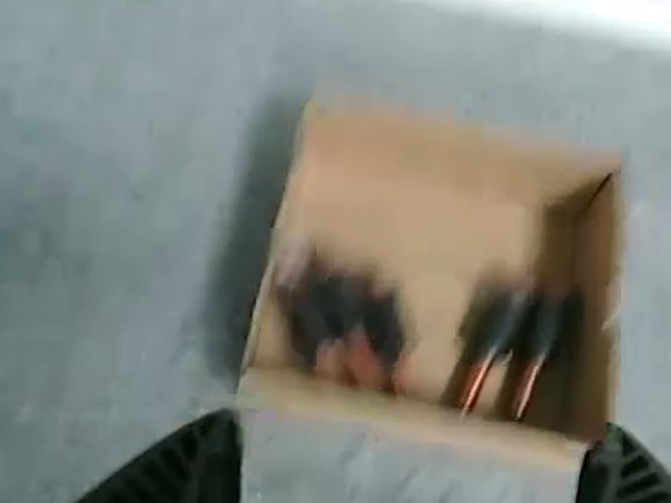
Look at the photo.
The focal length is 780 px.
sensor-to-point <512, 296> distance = 14.9 inches
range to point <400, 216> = 15.7 inches
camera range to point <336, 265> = 15.0 inches
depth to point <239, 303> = 14.6 inches
